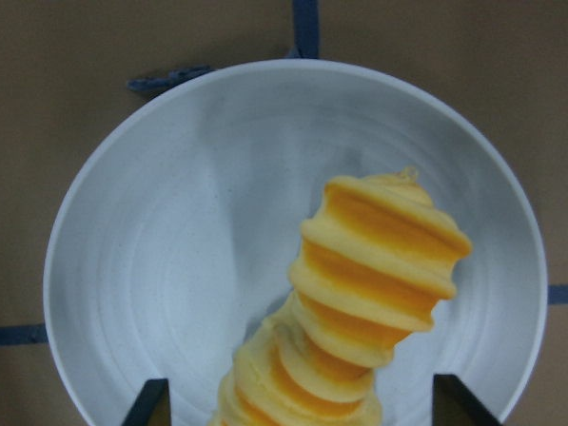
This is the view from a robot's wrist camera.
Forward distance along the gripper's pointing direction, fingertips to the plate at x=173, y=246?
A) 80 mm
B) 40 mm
B
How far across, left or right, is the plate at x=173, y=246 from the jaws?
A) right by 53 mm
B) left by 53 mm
B
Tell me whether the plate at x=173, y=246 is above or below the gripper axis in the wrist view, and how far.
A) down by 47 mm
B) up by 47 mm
B
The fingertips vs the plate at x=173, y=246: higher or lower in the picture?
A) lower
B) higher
A
